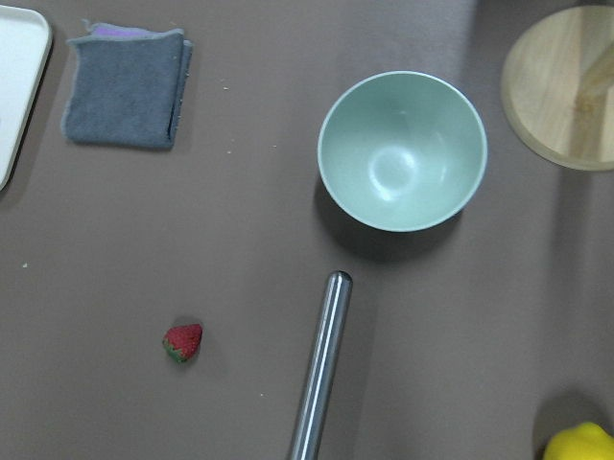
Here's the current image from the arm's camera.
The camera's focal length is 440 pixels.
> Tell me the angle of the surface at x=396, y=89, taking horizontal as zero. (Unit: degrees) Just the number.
67
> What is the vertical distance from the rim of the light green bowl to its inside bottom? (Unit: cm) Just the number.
5.0
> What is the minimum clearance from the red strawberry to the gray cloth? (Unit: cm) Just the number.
17.5
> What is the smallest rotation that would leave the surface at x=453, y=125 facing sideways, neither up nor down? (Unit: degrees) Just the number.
27
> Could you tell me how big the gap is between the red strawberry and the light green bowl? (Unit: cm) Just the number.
17.0
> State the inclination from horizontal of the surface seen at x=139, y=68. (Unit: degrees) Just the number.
2
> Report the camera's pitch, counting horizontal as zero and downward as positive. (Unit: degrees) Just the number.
78
